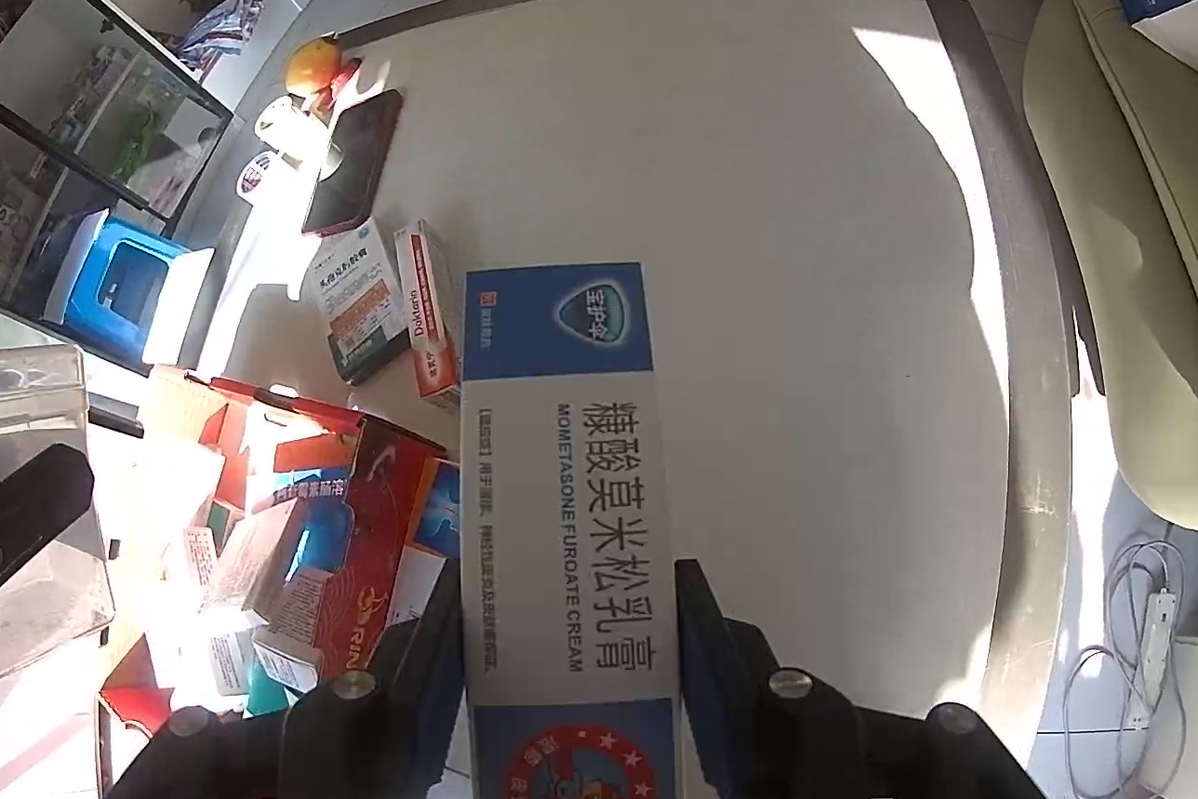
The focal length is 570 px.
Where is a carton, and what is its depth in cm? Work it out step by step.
Pixel: (565, 556)
Edge pixels: (462, 595), (673, 584)
Size in pixels = √((673 − 462)² + (595 − 584)²) = 211 px
Real size ≈ 4.2 cm
Distance = focal length × real size ÷ size in pixels = 570 × 4.2 ÷ 211 = 11.3 cm
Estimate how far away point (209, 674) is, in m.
0.299
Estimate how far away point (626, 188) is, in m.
0.375
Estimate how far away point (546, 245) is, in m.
0.383
